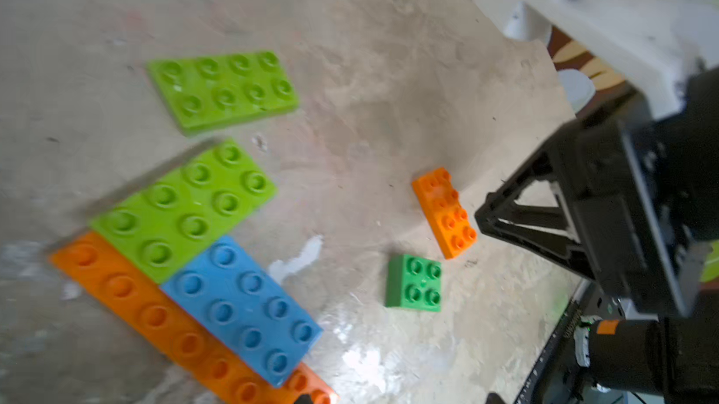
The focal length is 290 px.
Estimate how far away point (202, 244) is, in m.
0.129
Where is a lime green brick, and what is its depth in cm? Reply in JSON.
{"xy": [166, 223], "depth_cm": 12.3}
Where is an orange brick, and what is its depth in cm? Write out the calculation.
Position in the image: (456, 234)
Opposite edges: (427, 173), (463, 251)
Span in pixels = sqrt((463 - 427)**2 + (251 - 173)**2) = 86 px
True span ~ 6.3 cm
Depth = focal length * true span / span in pixels = 290 * 6.3 / 86 = 21.2 cm
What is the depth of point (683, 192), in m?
0.098
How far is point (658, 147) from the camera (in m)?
0.097
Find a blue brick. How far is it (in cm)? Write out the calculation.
Position in the image: (221, 287)
Opposite edges: (192, 260), (301, 358)
Span in pixels = sqrt((301 - 192)**2 + (358 - 260)**2) = 147 px
True span ~ 6.4 cm
Depth = focal length * true span / span in pixels = 290 * 6.4 / 147 = 12.6 cm
